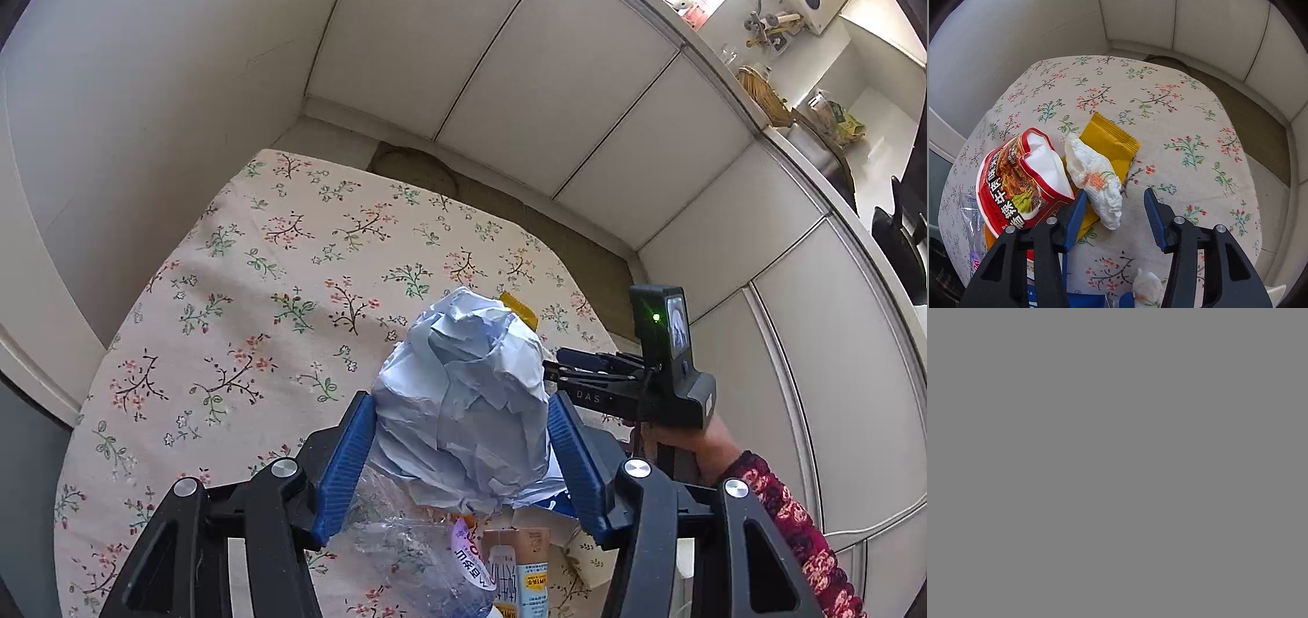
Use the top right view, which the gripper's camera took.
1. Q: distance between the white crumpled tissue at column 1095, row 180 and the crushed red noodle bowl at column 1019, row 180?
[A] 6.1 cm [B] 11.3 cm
A
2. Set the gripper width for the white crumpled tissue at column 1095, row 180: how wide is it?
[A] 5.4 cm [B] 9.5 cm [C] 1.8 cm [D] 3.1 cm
D
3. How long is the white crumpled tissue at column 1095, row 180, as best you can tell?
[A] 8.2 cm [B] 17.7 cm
A
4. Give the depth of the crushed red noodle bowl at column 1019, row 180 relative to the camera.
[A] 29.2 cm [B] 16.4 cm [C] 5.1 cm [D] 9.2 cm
D
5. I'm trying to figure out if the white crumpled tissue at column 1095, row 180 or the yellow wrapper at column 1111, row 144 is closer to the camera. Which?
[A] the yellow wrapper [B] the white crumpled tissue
B
